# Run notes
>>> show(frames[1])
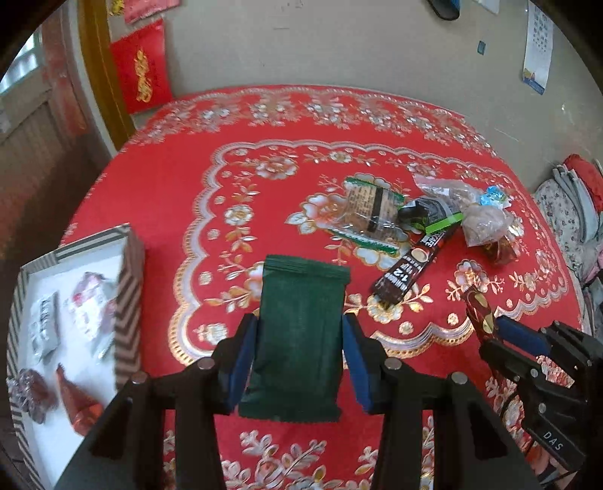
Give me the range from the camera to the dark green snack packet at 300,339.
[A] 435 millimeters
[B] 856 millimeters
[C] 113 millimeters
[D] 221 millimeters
C
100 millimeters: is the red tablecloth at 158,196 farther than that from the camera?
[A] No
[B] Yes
B
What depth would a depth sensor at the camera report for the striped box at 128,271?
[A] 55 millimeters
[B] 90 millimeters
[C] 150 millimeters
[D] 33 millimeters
C
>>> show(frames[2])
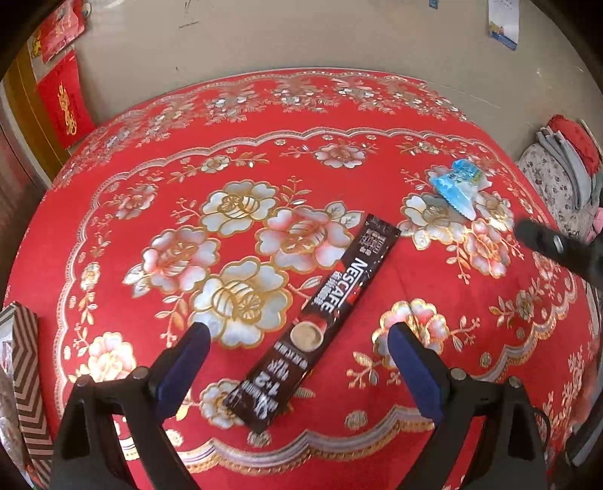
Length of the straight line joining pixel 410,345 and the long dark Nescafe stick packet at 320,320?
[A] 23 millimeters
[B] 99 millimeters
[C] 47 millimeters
C
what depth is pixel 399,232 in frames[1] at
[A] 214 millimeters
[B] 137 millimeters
A
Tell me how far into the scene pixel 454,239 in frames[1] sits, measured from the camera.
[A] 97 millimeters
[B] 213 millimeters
B
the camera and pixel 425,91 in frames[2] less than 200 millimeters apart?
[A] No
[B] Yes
A
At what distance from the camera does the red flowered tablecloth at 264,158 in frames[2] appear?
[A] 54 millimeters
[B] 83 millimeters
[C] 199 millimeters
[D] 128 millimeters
C
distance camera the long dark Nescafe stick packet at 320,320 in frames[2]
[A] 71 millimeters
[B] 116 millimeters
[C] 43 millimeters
B
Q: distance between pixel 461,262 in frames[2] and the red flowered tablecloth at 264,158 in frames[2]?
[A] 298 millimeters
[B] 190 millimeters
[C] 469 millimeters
B
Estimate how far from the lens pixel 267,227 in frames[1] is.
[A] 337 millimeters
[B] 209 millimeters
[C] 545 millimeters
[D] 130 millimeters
B
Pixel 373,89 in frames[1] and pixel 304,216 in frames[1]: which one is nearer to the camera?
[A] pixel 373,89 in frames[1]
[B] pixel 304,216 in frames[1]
B
